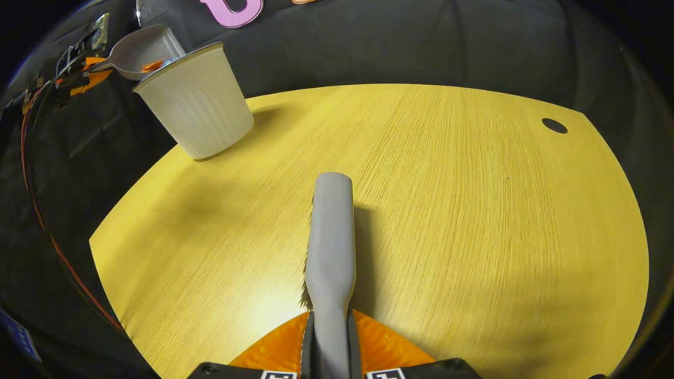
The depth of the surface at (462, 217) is 0.189 metres.
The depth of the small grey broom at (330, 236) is 0.145 metres.
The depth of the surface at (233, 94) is 0.353 metres.
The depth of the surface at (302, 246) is 0.204 metres.
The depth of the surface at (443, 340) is 0.118 metres.
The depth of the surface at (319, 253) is 0.137 metres.
